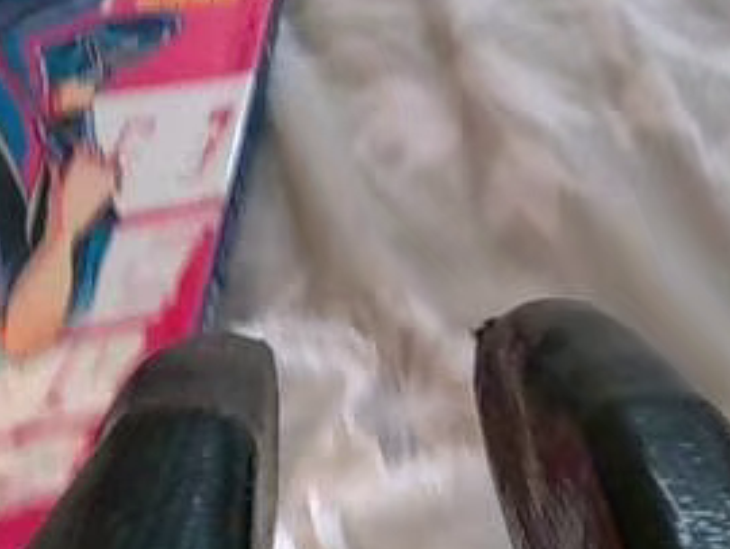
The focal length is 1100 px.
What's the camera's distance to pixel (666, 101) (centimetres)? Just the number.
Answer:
31.8
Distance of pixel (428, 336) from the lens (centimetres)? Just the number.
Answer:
26.0
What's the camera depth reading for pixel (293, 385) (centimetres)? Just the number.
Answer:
24.5
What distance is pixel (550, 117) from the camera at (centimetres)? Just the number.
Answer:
30.8
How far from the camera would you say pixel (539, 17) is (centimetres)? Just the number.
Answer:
33.3
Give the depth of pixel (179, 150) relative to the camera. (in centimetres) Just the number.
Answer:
27.7
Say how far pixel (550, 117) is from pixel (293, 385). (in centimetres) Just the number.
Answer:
11.6
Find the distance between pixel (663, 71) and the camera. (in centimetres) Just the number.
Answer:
32.5
